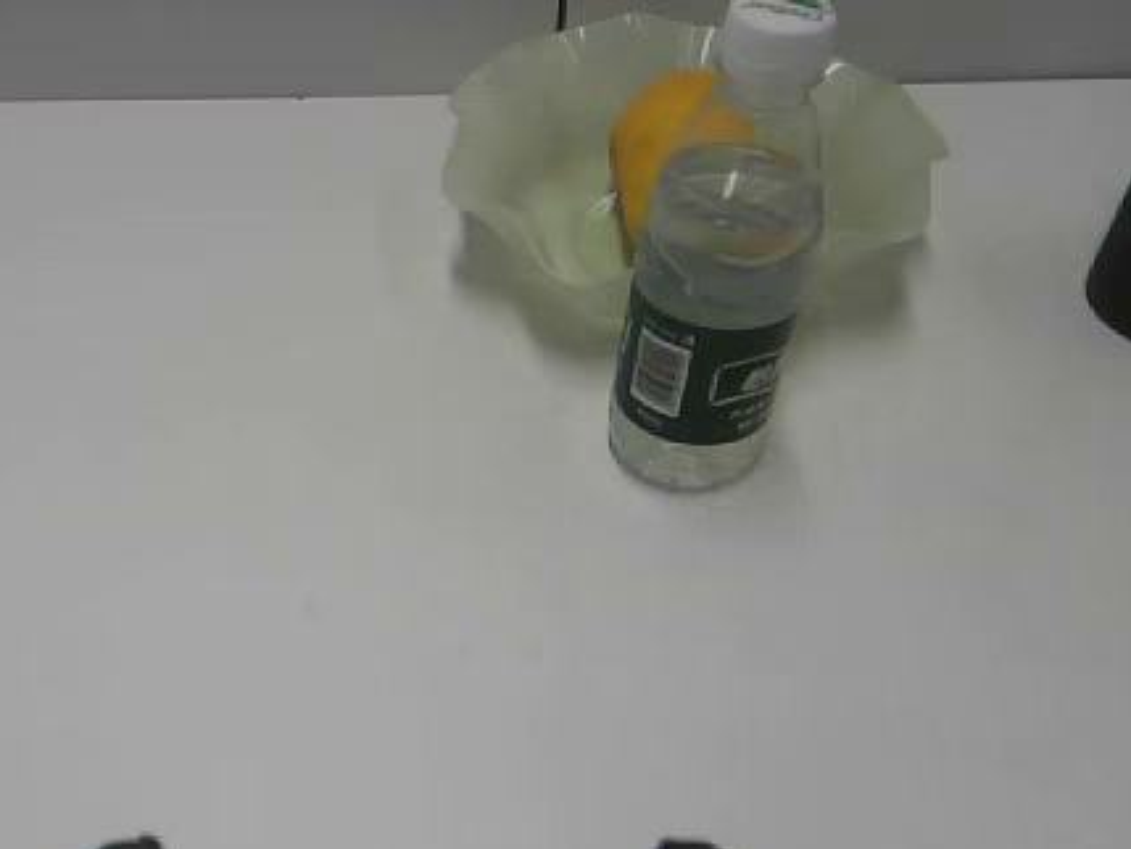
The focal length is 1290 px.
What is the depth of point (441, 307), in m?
0.57
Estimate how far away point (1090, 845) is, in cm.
38.4
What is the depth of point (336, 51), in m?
0.67
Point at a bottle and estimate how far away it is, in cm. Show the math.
Position in the image: (728, 243)
Edge pixels: (648, 218), (809, 260)
Size in the image = √((809 − 648)² + (260 − 218)²) = 166 px
Physical size ≈ 5.3 cm
Depth = focal length × physical size ÷ size in the image = 1290 × 5.3 ÷ 166 = 41.2 cm
